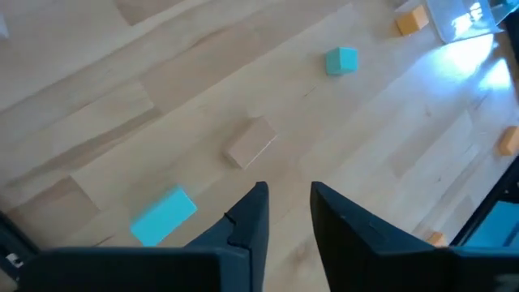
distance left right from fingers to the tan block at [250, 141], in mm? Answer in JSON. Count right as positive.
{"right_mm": -25}

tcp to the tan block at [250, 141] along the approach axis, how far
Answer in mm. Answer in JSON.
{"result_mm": 211}

